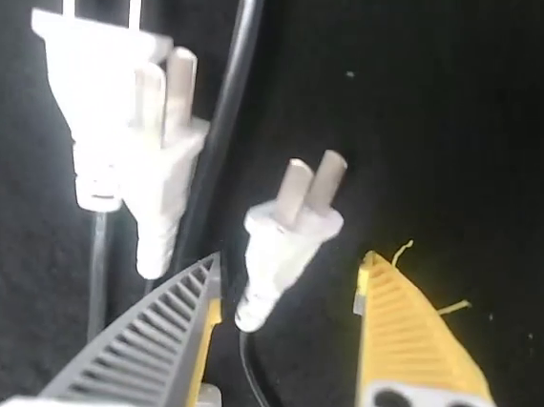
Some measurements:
> how far is it the plugs at <100, 58> to the white plug at <283, 231>
0.060 metres.
> what is distance of the spot at <209, 7> to the camera
0.105 metres.
> Depth-wise, which is further back, the spot at <382, 163> or the spot at <30, 380>?
The spot at <30, 380>.
> farther from camera: the plugs at <100, 58> than the spot at <307, 239>?
No.
